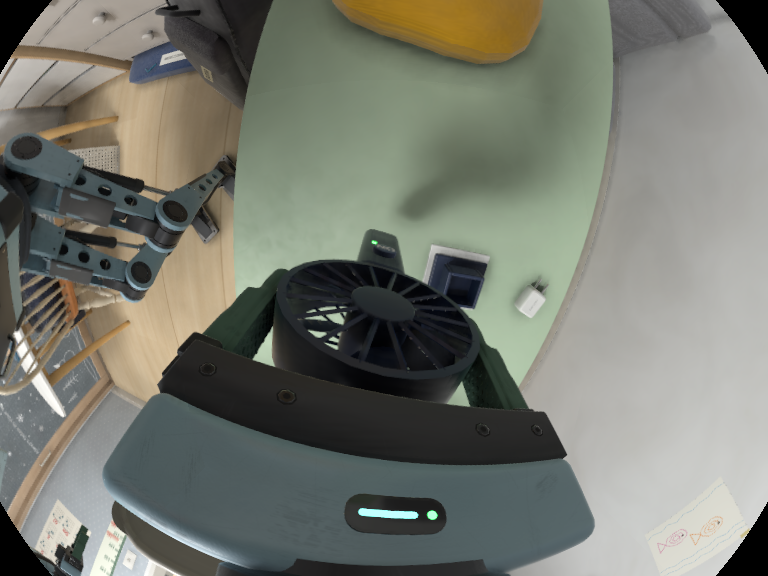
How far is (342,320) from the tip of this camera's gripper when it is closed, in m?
0.263

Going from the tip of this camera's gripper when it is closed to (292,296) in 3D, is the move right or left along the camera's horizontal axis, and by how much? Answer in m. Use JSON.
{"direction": "left", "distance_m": 0.034}

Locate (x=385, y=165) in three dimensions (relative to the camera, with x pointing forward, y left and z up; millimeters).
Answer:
(312, -2, 156)

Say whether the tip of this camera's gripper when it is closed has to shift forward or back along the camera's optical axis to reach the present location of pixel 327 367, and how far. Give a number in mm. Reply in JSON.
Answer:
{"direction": "back", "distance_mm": 68}

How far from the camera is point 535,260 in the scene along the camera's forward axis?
0.365 metres

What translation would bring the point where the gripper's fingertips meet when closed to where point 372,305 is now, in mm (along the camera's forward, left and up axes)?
(-33, 0, 4)

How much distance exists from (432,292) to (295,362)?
9.6cm

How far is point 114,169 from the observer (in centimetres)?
68.4

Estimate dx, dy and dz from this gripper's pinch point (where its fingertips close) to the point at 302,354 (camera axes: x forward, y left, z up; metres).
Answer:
(-0.064, 0.024, -0.011)

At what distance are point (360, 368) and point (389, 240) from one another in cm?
17.4

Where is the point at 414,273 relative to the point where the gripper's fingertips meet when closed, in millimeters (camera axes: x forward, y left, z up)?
(222, -48, 33)

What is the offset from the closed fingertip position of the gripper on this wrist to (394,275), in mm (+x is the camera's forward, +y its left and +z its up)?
(10, -11, 20)

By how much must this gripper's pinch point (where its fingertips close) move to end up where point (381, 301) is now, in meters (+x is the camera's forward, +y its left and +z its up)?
(-0.027, -0.004, 0.006)

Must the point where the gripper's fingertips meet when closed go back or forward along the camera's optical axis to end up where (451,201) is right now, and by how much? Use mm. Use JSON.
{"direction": "forward", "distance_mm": 179}

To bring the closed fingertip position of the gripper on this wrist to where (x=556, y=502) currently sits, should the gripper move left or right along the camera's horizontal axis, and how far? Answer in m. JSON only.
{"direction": "right", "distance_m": 0.046}

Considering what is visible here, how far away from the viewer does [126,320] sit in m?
1.066

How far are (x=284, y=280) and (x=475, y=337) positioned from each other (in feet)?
0.308

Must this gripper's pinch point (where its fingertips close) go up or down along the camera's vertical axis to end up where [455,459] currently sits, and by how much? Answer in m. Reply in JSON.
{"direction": "down", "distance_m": 0.027}

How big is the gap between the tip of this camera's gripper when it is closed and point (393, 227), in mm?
216

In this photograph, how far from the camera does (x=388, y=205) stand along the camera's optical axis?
33.4 centimetres
